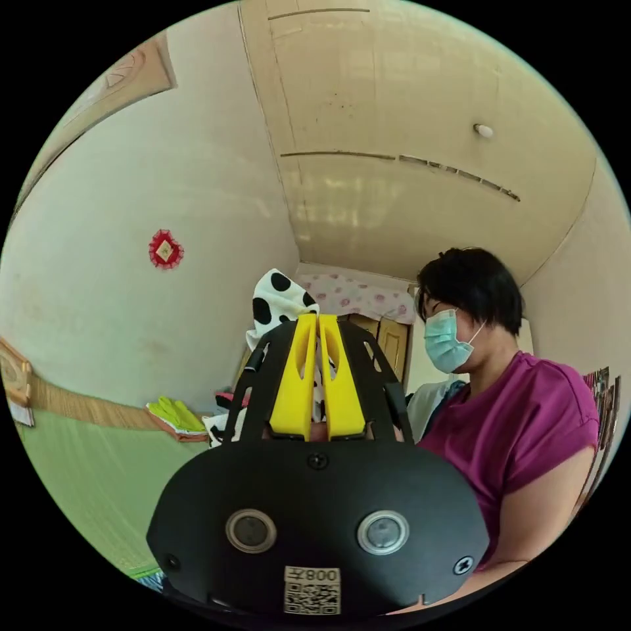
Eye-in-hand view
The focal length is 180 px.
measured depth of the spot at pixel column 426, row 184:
1.27 m.
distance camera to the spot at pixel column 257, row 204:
1.51 m.
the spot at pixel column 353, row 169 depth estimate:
1.40 m.
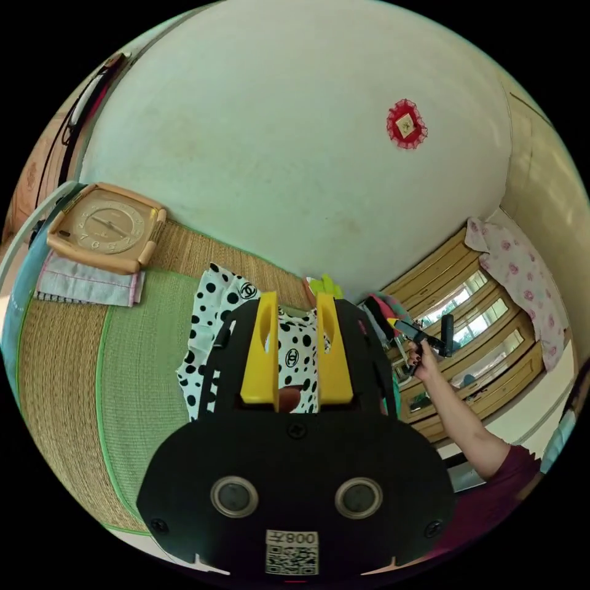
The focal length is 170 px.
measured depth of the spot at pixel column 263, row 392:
0.06 m.
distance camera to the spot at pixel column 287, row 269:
0.96 m.
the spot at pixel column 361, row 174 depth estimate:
0.59 m.
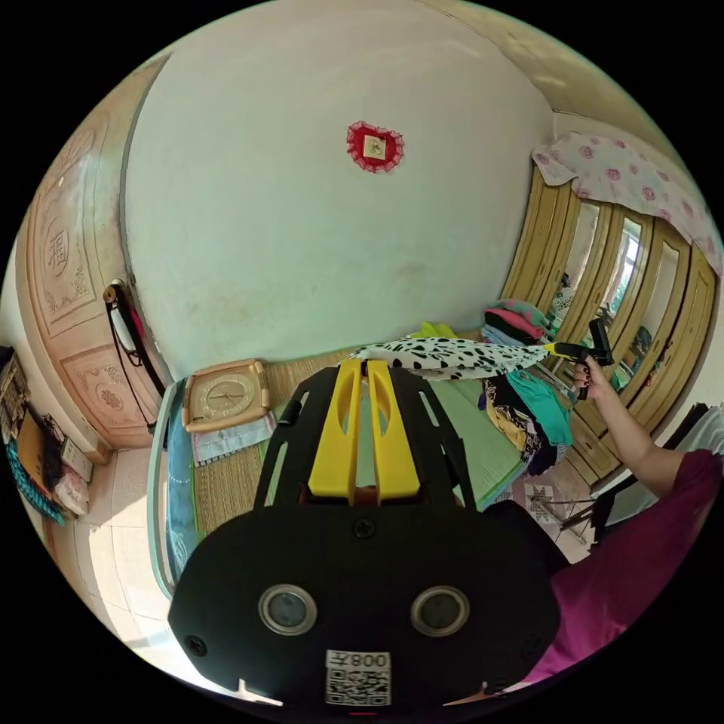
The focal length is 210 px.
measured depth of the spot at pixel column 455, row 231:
0.92 m.
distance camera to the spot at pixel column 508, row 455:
0.67 m.
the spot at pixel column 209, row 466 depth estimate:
0.52 m.
